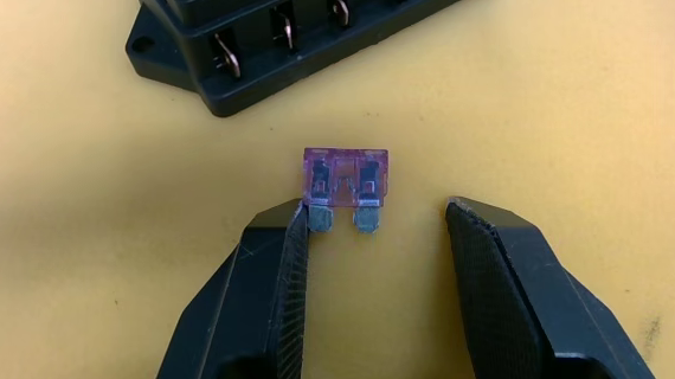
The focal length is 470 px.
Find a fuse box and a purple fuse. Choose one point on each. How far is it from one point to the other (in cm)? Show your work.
Fuse box: at (312, 0), depth ≈ 10.9 cm
Purple fuse: at (346, 179), depth ≈ 10.4 cm
Offset across the image ≈ 4.2 cm
Depth offset = 10.9 - 10.4 = 0.5 cm
Distance = √(offset across the image² + depth offset²) = √(4.2² + 0.5²) = 4.2 cm
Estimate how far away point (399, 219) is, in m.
0.10
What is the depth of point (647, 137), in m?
0.11
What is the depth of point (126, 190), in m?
0.11
